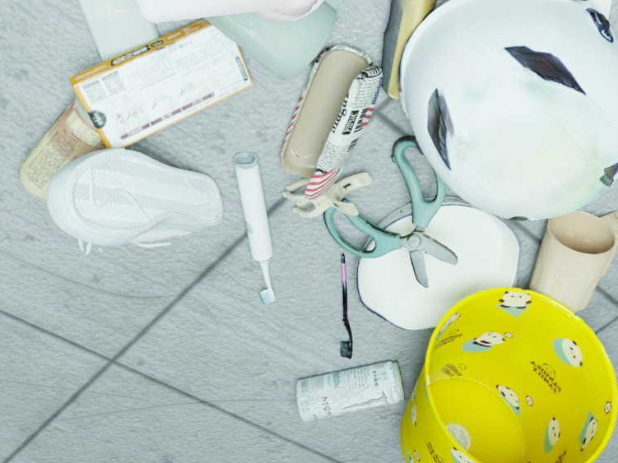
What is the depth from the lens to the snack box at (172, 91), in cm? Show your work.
Opposite edges: (89, 116), (237, 45)
Real size across the line of sight: about 15.6 cm
Size in pixels = sqrt((237 - 89)^2 + (116 - 45)^2) = 164 px
Focal length: about 760 px
Depth = focal length * real size / size in pixels = 760 * 15.6 / 164 = 72.3 cm
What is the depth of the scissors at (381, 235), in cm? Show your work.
Opposite edges: (404, 136), (427, 287)
Real size across the line of sight: about 17.0 cm
Size in pixels = sqrt((427 - 404)^2 + (287 - 136)^2) = 153 px
Depth = focal length * real size / size in pixels = 760 * 17.0 / 153 = 84.4 cm
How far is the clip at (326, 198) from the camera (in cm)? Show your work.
Opposite edges: (282, 193), (372, 182)
Real size across the line of sight: about 10.1 cm
Size in pixels = sqrt((372 - 282)^2 + (193 - 182)^2) = 91 px
Depth = focal length * real size / size in pixels = 760 * 10.1 / 91 = 84.4 cm
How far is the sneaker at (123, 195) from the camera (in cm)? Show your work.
Opposite edges: (46, 207), (219, 189)
Real size across the line of sight: about 16.9 cm
Size in pixels = sqrt((219 - 46)^2 + (207 - 189)^2) = 174 px
Depth = focal length * real size / size in pixels = 760 * 16.9 / 174 = 73.8 cm
